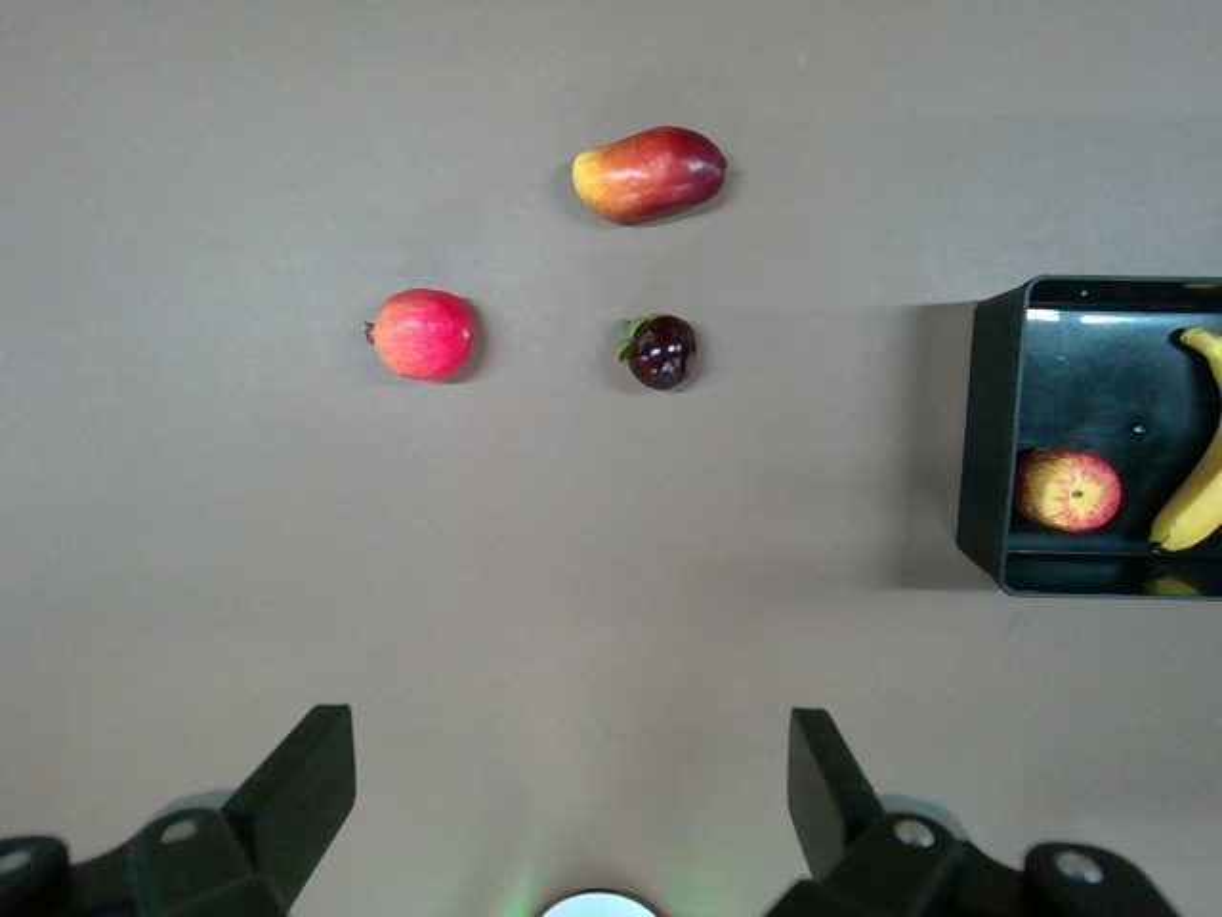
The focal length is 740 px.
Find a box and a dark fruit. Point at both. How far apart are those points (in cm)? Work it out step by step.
Box: at (988, 440), depth ≈ 60.1 cm
Dark fruit: at (663, 350), depth ≈ 59.9 cm
Offset in the image plane ≈ 27.5 cm
Depth offset = 60.1 - 59.9 = 0.2 cm
Distance = √(offset in the image plane² + depth offset²) = √(27.5² + 0.2²) = 27.5 cm
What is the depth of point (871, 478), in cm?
65.9
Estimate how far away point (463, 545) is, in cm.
67.9
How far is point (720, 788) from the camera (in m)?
0.70
